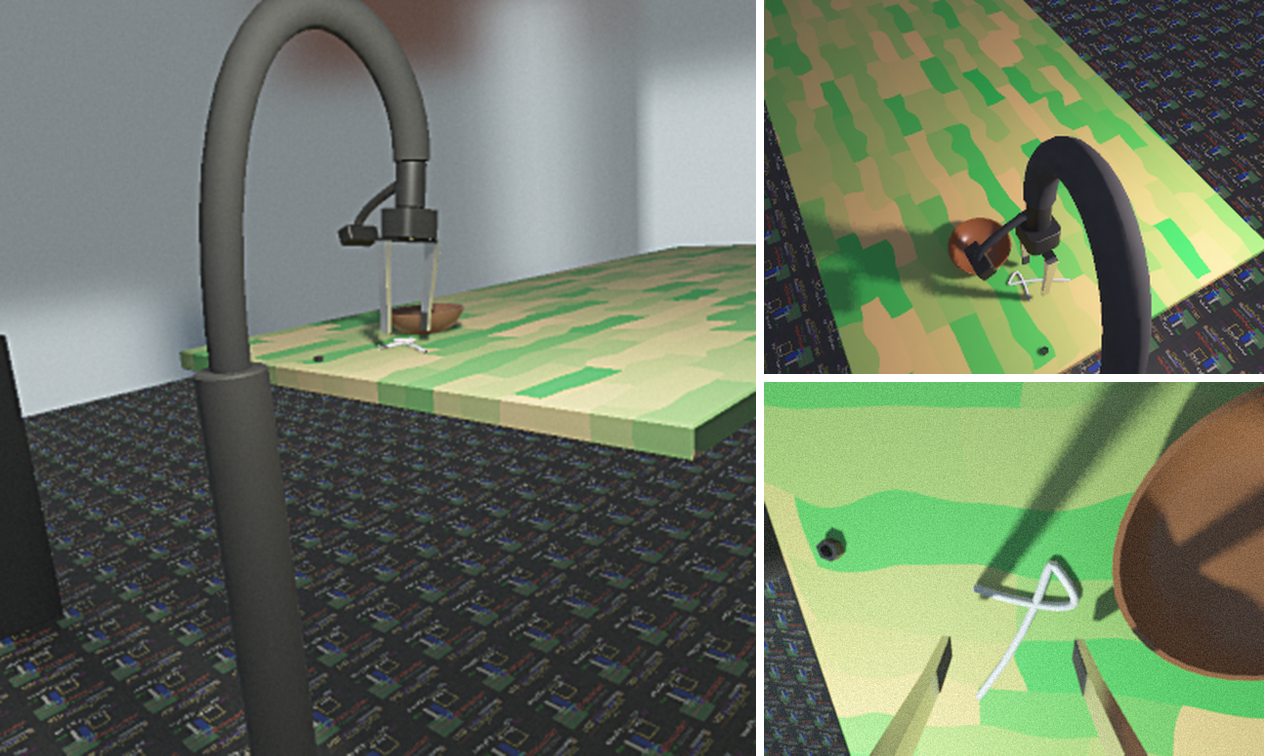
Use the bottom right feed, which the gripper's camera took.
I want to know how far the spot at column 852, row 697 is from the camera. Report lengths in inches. Close to 8.4 inches.
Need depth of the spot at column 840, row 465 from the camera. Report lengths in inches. 5.8 inches.
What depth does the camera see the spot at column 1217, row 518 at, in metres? I'd say 0.127 metres.
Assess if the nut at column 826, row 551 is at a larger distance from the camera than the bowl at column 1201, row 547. yes
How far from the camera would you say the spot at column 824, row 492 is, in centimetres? It's about 15.3 centimetres away.
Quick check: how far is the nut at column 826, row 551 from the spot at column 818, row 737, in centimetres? 238.1 centimetres
